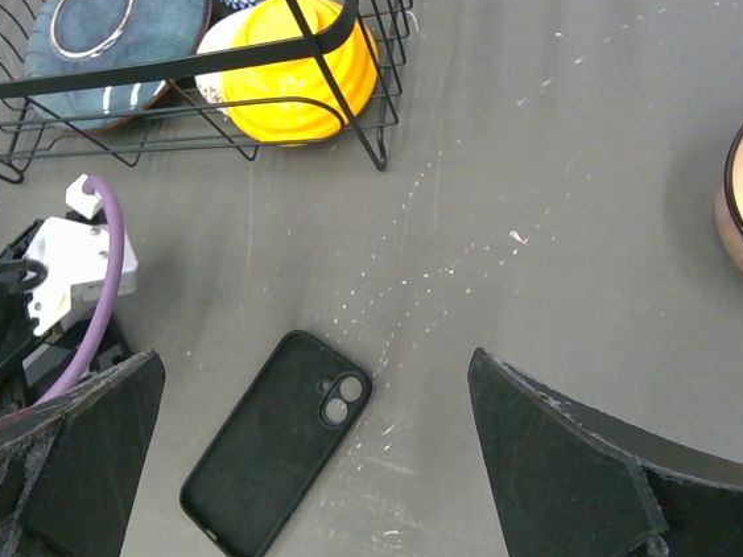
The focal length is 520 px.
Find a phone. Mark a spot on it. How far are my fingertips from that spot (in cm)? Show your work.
Where the fingertips would meet: at (315, 362), depth ≈ 14.9 cm
Phone: at (256, 471), depth ≈ 35.6 cm
Forward = object depth - fingertip depth = 35.6 - 14.9 = 20.7 cm
Right of the fingertips ≈ -4.6 cm
Down from the fingertips ≈ 10.4 cm
Straight-line distance = √(forward² + right² + down²) = √(20.7² + (-4.6)² + 10.4²) = 23.6 cm
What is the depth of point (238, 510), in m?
0.352
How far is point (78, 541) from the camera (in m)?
0.097
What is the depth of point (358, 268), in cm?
37.8
